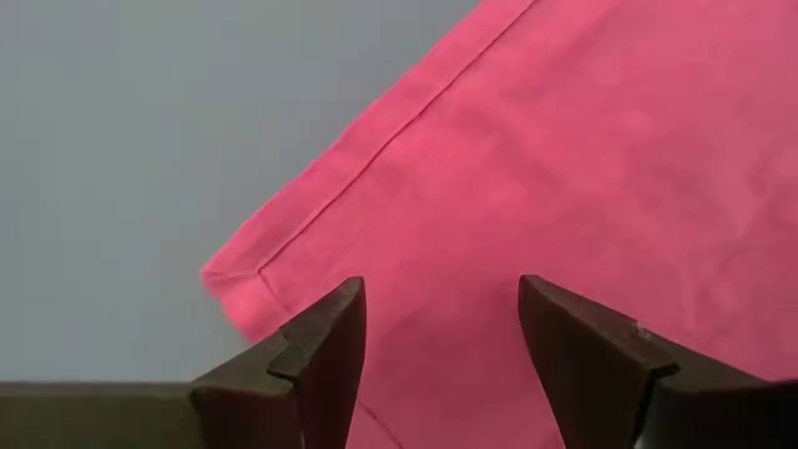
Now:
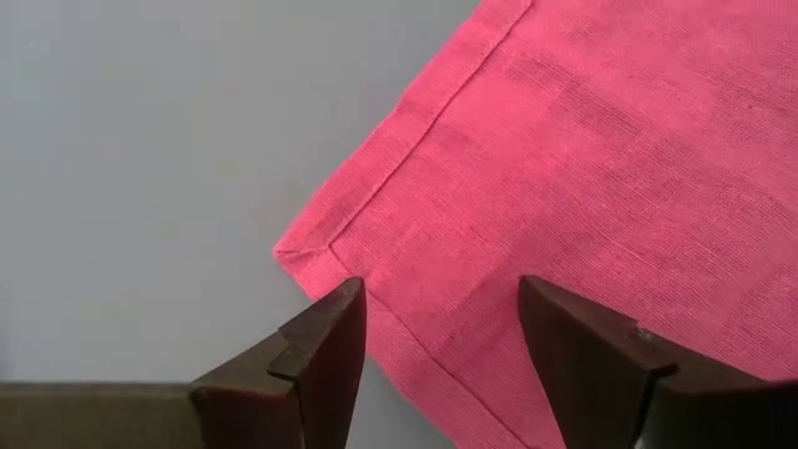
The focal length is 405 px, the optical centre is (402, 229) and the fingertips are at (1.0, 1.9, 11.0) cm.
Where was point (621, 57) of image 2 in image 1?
[553, 120]
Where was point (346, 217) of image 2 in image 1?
[277, 245]
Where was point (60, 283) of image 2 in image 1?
out of view
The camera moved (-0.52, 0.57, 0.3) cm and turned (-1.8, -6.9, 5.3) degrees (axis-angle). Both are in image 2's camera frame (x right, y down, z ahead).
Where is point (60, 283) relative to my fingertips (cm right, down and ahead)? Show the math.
In image 1: out of view, so can't triangulate
Depth: about 15.6 cm
Right of the camera: about -13.4 cm
Down from the camera: about 2.1 cm
From the fingertips = (right, down, depth) - fingertips = (-13.4, 2.1, 15.6) - (1.0, 1.9, 11.0) = (-14.4, 0.2, 4.6) cm
Between the fingers? no
